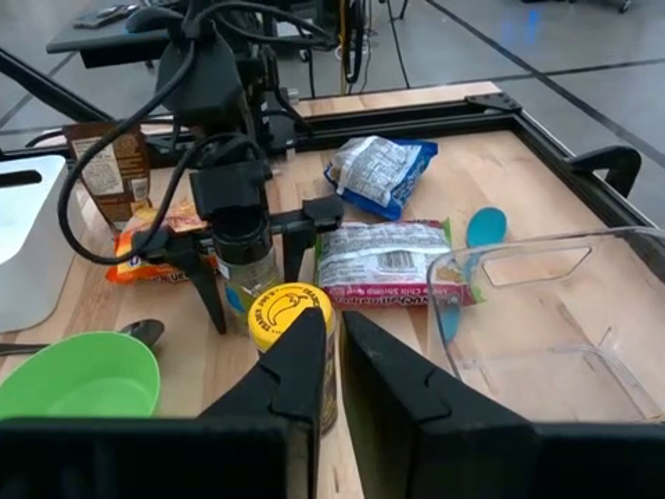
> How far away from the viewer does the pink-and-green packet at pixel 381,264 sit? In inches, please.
~15.3 inches
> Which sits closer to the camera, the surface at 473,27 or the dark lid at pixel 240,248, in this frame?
the dark lid at pixel 240,248
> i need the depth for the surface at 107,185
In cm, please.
~47.8 centimetres
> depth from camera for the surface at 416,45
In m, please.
~3.905 metres
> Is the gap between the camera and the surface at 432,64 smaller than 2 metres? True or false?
false
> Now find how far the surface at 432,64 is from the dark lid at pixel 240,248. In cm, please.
~361.2 centimetres
